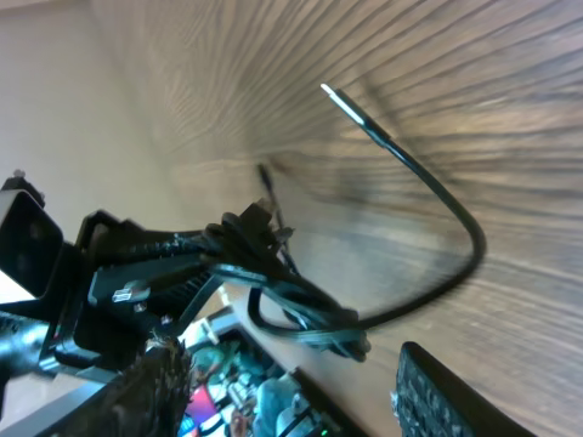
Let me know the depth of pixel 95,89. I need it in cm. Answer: Roughly 86.1 cm.
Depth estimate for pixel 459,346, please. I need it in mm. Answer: 231 mm or so.
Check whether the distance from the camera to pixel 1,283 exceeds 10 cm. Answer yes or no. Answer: Yes
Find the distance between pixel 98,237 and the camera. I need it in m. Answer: About 0.235 m.
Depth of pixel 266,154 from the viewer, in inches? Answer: I'd estimate 14.2 in.
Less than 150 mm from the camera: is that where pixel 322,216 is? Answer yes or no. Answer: No
